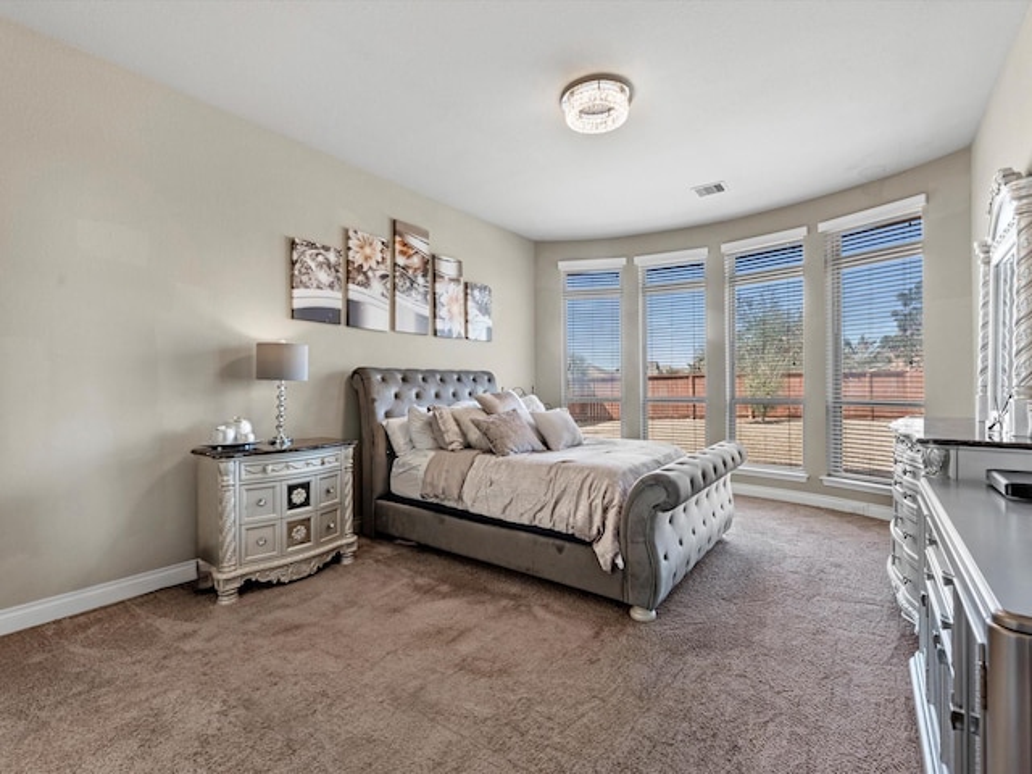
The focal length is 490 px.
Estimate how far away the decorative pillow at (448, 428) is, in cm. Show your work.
Edge pixels: (435, 406), (455, 450)
Actual size ≈ 36.5 cm
Size in pixels = √((455 − 435)² + (450 − 406)²) = 48 px
Distance = focal length × actual size / size in pixels = 490 × 36.5 / 48 = 372.6 cm
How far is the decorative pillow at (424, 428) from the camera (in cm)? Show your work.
Edge pixels: (415, 406), (426, 450)
Actual size ≈ 34.9 cm
Size in pixels = √((426 − 415)² + (450 − 406)²) = 45 px
Distance = focal length × actual size / size in pixels = 490 × 34.9 / 45 = 380.0 cm
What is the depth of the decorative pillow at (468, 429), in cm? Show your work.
Edge pixels: (473, 405), (473, 449)
Actual size ≈ 32.3 cm
Size in pixels = 449 − 405 = 44 px
Distance = focal length × actual size / size in pixels = 490 × 32.3 / 44 = 359.7 cm
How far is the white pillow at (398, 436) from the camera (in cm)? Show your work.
Edge pixels: (393, 417), (402, 456)
Actual size ≈ 30.5 cm
Size in pixels = √((402 − 393)² + (456 − 417)²) = 40 px
Distance = focal length × actual size / size in pixels = 490 × 30.5 / 40 = 373.6 cm
